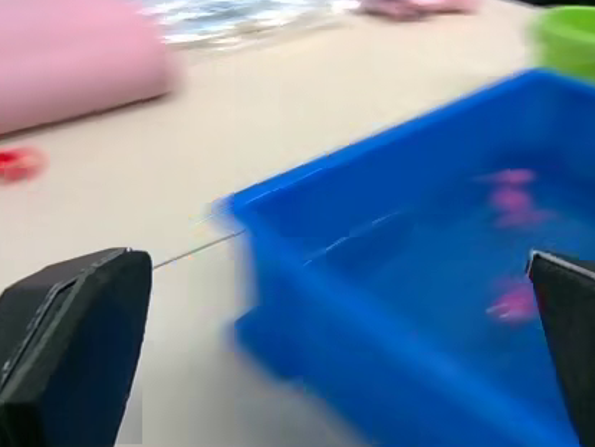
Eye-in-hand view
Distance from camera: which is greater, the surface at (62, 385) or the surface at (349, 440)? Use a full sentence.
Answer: Between the surface at (62, 385) and the surface at (349, 440), the more distant from the lens is the surface at (349, 440).
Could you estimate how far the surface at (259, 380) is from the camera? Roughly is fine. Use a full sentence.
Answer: The image puts the surface at (259, 380) at a depth of 258 millimetres.
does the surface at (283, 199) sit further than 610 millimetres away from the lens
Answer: no
